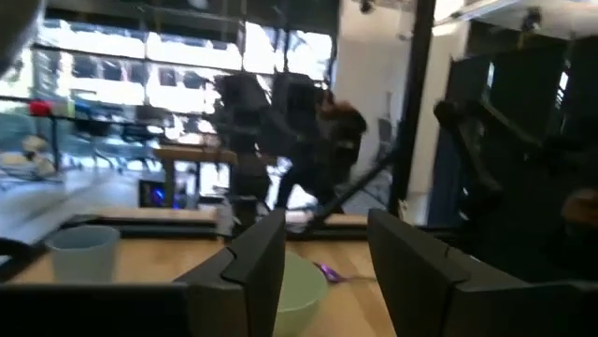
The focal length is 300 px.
Depth-wise, along the approach, the cup near column 94, row 260 lies in front of the fingers by 24 centimetres.
Depth-wise, along the approach, the bowl near column 304, row 290 lies in front of the fingers by 27 centimetres.
In the wrist camera view, aligning the jaws with the cup near column 94, row 260 takes a move of 28 centimetres left and 19 centimetres down.
